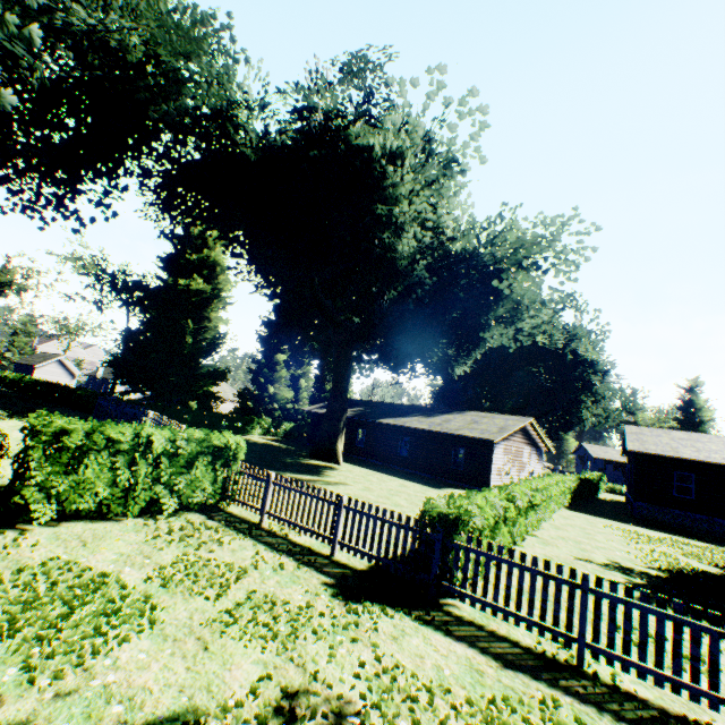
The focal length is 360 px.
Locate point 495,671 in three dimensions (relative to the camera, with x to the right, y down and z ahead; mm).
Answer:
(1918, 4447, 5223)

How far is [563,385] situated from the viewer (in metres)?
40.4

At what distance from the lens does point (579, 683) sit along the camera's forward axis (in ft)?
17.3

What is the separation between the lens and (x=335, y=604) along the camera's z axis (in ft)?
20.8

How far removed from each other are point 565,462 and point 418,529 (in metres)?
85.4

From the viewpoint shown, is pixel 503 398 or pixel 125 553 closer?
pixel 125 553

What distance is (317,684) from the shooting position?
4363 mm

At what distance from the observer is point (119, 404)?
16.2 meters

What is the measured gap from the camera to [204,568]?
6836mm

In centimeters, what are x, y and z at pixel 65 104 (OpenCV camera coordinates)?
(-1688, -1463, 2058)

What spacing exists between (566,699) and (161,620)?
5.64 metres

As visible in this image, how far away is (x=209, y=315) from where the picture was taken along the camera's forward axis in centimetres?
4053

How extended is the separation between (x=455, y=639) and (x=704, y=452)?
2792cm

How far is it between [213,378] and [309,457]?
63.0ft

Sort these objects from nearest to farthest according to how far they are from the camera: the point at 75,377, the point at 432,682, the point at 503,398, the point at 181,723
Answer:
the point at 181,723 → the point at 432,682 → the point at 503,398 → the point at 75,377

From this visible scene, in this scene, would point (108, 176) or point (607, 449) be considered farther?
point (607, 449)

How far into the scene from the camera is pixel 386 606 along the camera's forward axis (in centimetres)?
657

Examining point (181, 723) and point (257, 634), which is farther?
point (257, 634)

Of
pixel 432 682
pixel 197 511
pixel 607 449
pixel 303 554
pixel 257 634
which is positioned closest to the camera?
pixel 432 682

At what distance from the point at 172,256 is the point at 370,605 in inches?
1740

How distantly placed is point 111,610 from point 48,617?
0.68 metres

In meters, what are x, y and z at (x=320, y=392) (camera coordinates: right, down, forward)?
(-6.04, 4.26, 51.50)

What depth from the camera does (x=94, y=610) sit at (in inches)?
197
